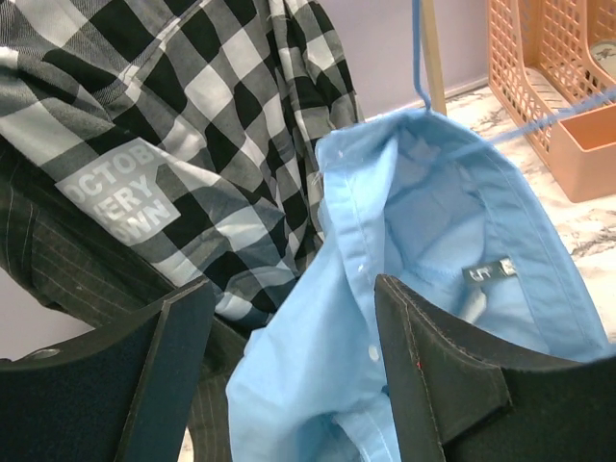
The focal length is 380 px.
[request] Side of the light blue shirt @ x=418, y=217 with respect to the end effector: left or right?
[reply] right
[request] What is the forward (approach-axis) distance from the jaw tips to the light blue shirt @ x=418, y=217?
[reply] 0.120 meters
